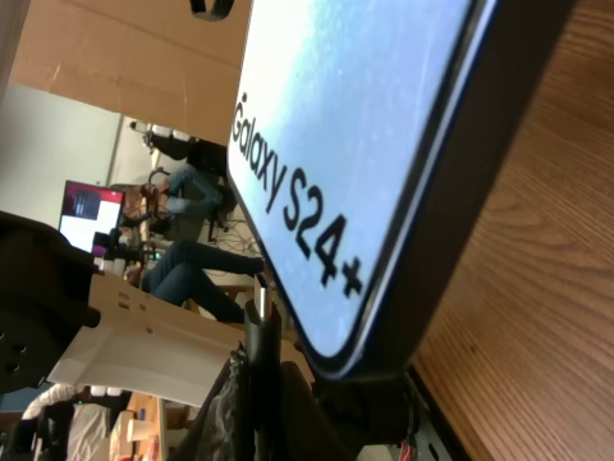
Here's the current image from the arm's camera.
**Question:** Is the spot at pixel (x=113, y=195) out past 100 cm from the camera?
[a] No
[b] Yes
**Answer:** [b]

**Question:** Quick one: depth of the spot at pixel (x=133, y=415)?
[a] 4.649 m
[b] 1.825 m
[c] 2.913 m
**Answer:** [b]

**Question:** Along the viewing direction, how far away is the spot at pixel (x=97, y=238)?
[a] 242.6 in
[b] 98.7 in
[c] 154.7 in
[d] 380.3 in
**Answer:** [b]

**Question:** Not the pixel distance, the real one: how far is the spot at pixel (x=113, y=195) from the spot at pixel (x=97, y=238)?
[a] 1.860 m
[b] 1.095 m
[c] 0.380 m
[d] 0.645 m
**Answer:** [c]

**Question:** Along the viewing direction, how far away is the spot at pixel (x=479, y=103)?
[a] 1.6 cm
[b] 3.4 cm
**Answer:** [b]

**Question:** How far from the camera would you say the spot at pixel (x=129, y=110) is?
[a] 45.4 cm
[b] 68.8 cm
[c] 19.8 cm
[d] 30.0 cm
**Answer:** [b]

